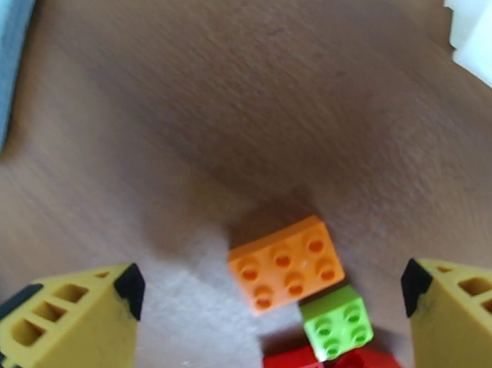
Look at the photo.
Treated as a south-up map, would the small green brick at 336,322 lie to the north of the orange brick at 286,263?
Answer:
yes
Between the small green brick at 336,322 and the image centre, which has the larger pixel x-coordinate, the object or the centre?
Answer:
the object
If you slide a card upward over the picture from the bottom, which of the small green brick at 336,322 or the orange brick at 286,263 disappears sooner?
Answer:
the small green brick
